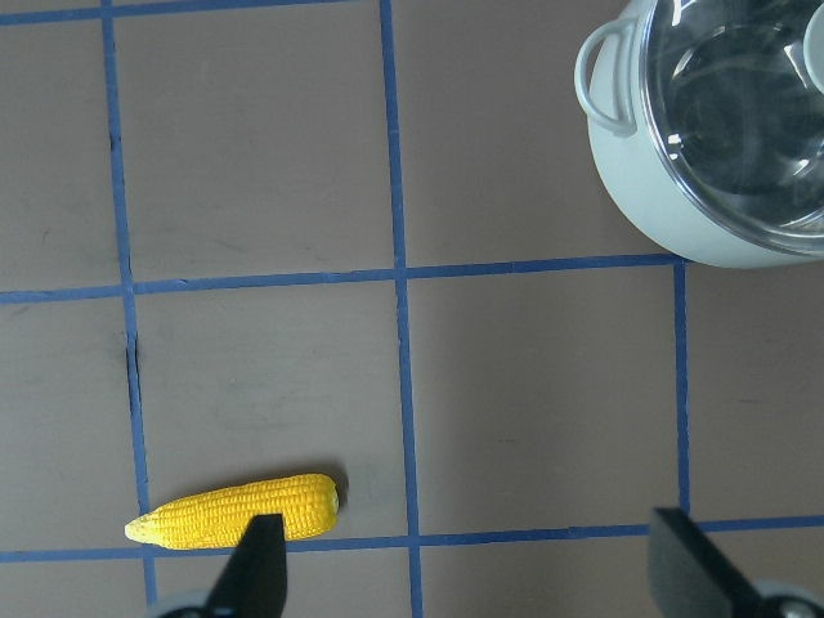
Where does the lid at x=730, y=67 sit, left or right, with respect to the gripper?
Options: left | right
right
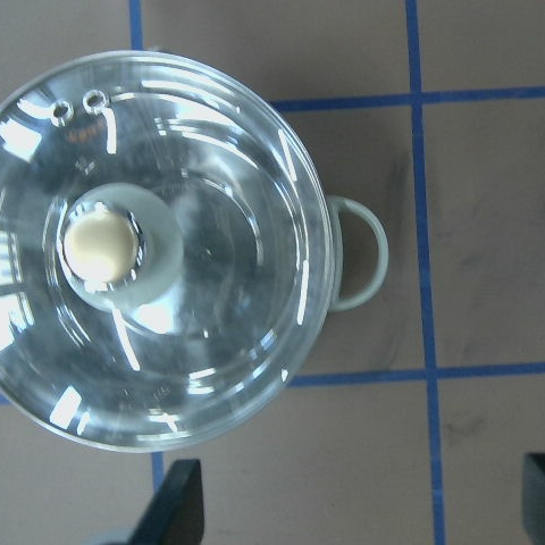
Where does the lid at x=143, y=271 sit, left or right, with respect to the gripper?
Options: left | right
left
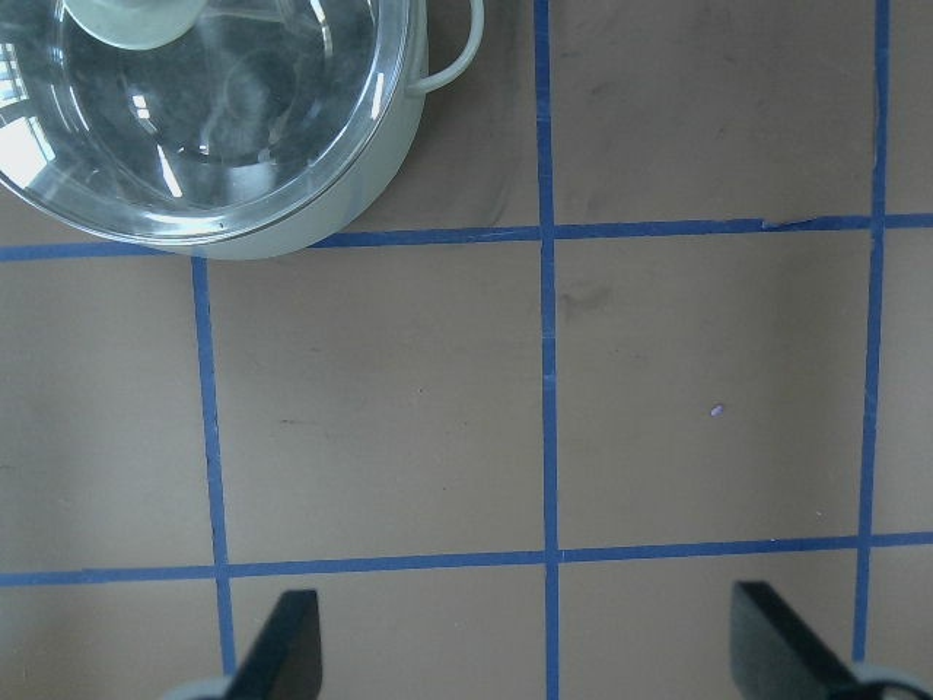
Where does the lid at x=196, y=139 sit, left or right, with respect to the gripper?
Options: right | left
left
